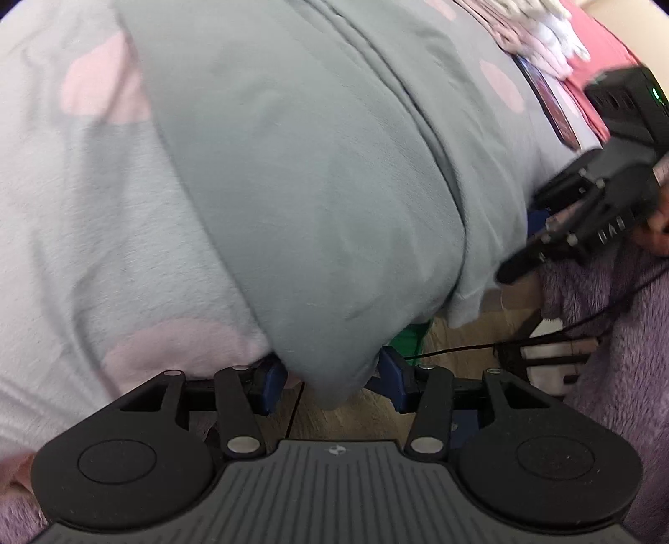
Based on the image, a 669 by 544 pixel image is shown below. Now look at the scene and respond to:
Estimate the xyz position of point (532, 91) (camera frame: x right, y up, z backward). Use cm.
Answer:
(26.5, 25.4, -30.2)

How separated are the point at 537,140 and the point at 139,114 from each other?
0.336m

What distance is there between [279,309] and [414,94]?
14.1 centimetres

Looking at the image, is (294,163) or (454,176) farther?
(454,176)

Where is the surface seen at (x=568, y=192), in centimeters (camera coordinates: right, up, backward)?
(19.6, 7.3, -20.2)

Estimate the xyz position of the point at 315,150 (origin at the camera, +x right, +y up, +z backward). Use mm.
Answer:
(-8, 54, -122)

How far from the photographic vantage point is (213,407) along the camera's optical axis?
0.089 m

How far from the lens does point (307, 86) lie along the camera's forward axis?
0.129 meters

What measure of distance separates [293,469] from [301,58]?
17.4 centimetres

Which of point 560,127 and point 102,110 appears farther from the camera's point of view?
point 560,127

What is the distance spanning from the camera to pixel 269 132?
115 millimetres

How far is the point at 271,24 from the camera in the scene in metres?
0.134

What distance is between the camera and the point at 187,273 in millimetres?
96

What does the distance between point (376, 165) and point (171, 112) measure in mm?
93

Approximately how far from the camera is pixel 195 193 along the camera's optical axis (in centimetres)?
10.1

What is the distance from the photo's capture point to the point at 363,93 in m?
0.141

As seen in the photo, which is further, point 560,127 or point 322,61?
point 560,127

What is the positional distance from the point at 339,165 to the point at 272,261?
0.050m

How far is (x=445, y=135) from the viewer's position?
155mm

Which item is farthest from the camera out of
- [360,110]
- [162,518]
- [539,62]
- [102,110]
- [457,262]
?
[539,62]

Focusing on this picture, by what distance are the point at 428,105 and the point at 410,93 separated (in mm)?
13

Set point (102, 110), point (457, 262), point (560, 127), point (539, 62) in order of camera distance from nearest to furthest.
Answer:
point (102, 110), point (457, 262), point (560, 127), point (539, 62)

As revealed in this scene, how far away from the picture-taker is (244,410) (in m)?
0.074
